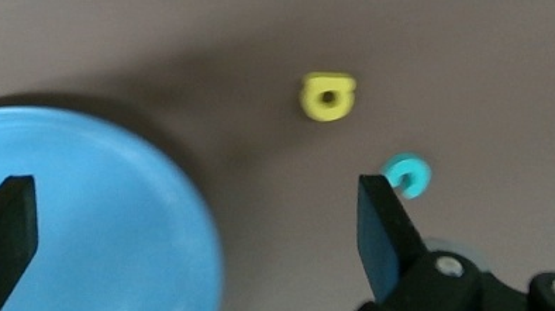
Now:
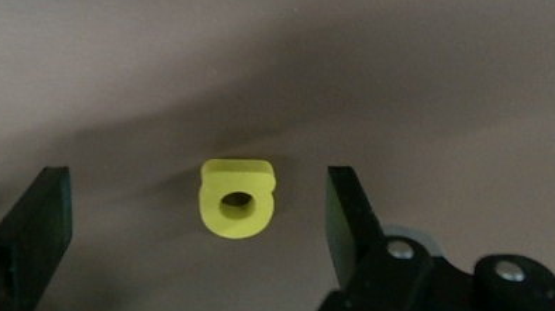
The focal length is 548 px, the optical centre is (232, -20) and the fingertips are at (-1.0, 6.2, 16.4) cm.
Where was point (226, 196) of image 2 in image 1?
[320, 94]
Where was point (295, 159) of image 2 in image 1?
[365, 73]
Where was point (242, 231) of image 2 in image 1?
[332, 115]
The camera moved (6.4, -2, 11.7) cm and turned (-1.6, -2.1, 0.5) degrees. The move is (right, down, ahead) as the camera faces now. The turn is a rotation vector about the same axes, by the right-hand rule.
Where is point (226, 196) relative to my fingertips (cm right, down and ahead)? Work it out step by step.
Same point in image 1: (320, 94)
Lens distortion: small
With the camera's turn undone = (320, 94) rotated by (1.6, 2.1, -0.5) degrees = (341, 78)
Shift in y = 78 - 196 = -118 px
Pixels from centre = 78 - (-20) = 98 px
Depth = (focal length * move down - pixels from centre * move ahead) / shift = (548 * (-2) - 98 * 11.7) / (-118) = (-1096 - 1146.6) / (-118) = -2242.6 / (-118) = 19.0 cm
Right of the camera = (x - centre x) * depth / focal length = (226 - 232) * 19.0 / 548 = -0.2 cm
Down from the camera = (y - centre y) * depth / focal length = (196 - (-20)) * 19.0 / 548 = 7.5 cm
From the fingertips = (right, down, depth) - fingertips = (-0.2, 7.5, 19.0) - (-1.0, 6.2, 16.4) = (0.8, 1.3, 2.6) cm
Would closing now pinch that exact spot? no
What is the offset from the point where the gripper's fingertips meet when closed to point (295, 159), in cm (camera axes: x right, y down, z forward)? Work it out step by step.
Same point in image 1: (365, 73)
Lens distortion: small
With the camera's turn undone = (365, 73) rotated by (1.6, 2.1, -0.5) degrees = (387, 57)
Shift in y = 57 - 159 = -102 px
Pixels from centre = 57 - (-20) = 77 px
Depth = (focal length * move down - pixels from centre * move ahead) / shift = (548 * (-2) - 77 * 11.7) / (-102) = (-1096 - 900.9) / (-102) = -1996.9 / (-102) = 19.6 cm
Right of the camera = (x - centre x) * depth / focal length = (295 - 232) * 19.6 / 548 = 2.3 cm
Down from the camera = (y - centre y) * depth / focal length = (159 - (-20)) * 19.6 / 548 = 6.4 cm
From the fingertips = (right, down, depth) - fingertips = (2.3, 6.4, 19.6) - (-1.0, 6.2, 16.4) = (3.3, 0.2, 3.2) cm
Would closing now pinch that exact spot? no
